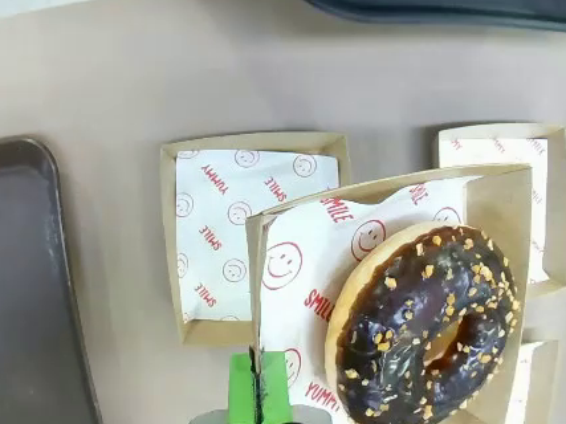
(1) What's the distance from my viewpoint to the surface at (x=275, y=359)?
Options: 8.1 centimeters | 4.8 centimeters | 13.6 centimeters
Solution: 13.6 centimeters
(2) Estimate the distance from the camera to the surface at (x=7, y=163).
Options: 17.7 centimeters | 32.0 centimeters | 57.9 centimeters | 9.7 centimeters
Solution: 32.0 centimeters
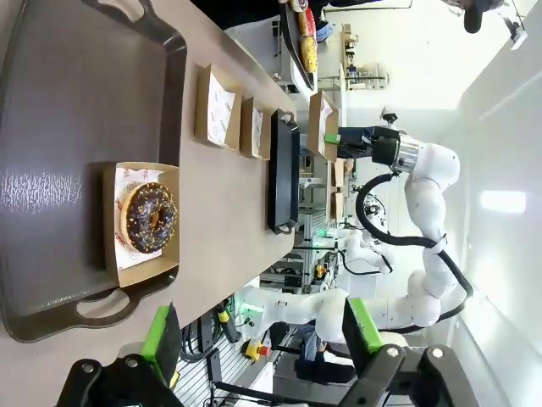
(3) What's the distance from my viewpoint to the surface at (x=445, y=68)?
Options: 1348.9 centimeters | 736.0 centimeters | 401.5 centimeters
Solution: 401.5 centimeters
(4) Estimate the distance from the camera to the surface at (x=414, y=13).
Options: 409.7 centimeters | 224.8 centimeters | 123.4 centimeters
Solution: 409.7 centimeters
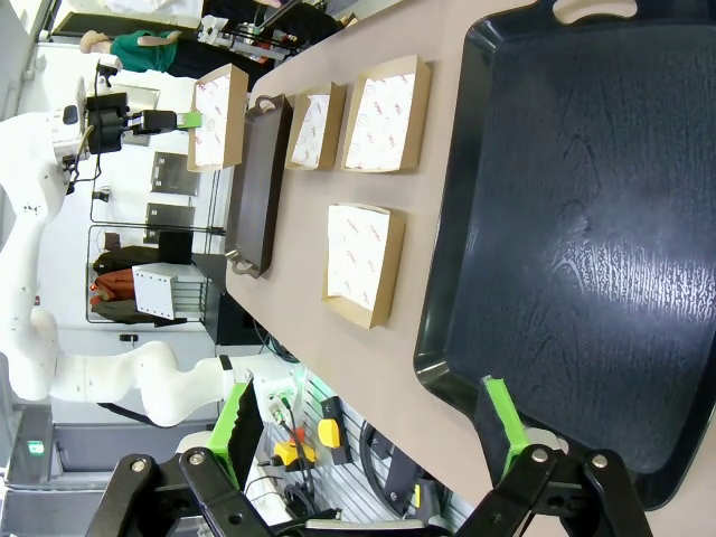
(5) What's the distance from my viewpoint to the surface at (x=371, y=44)?
Options: 24.6 centimeters | 54.2 centimeters
Solution: 54.2 centimeters
(6) Estimate the distance from the camera to the surface at (x=331, y=212).
Options: 207.2 centimeters | 401.0 centimeters | 55.3 centimeters | 107.0 centimeters
Solution: 55.3 centimeters
